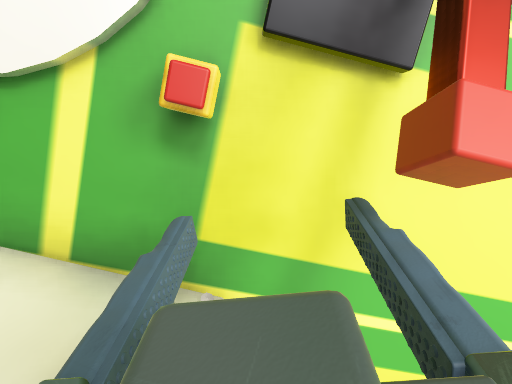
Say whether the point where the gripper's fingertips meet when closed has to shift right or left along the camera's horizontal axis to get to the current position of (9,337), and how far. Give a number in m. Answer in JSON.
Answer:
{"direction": "left", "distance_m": 0.113}

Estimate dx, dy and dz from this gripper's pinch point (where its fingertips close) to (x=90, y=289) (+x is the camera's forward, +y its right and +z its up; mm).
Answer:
(13, -103, -41)

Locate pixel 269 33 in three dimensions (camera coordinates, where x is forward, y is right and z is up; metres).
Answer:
(0.173, 0.008, 0.088)

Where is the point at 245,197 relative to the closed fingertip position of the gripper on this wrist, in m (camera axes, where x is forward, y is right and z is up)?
(0.033, -0.014, 0.012)

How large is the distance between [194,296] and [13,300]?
0.095 metres

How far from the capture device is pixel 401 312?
95 millimetres

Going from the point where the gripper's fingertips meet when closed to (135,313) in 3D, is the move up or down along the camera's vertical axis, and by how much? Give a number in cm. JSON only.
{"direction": "down", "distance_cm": 2.3}

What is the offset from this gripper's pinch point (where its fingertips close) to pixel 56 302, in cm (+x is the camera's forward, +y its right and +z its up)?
(-0.6, -11.1, -4.2)

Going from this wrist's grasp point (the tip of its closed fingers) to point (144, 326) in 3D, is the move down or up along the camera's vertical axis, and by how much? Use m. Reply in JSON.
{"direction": "down", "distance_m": 0.027}

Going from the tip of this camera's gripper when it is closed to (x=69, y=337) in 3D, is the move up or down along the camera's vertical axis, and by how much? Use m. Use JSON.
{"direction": "down", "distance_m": 0.051}

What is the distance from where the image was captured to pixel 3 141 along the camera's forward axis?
0.610ft

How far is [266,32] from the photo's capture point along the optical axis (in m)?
0.173

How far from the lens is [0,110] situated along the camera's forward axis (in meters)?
0.182

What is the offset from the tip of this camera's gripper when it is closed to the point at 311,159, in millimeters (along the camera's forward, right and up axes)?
(30, 28, 37)

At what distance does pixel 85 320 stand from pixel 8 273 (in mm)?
59

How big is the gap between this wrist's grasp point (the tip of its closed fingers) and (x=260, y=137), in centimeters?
5.6

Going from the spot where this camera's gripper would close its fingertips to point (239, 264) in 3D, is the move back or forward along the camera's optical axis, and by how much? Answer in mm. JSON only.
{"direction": "forward", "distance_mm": 42}

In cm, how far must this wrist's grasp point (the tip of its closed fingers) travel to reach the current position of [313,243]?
5.6

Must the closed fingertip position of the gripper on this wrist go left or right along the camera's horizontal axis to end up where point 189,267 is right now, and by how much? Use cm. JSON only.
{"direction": "left", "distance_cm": 5.1}

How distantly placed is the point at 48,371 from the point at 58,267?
0.084m
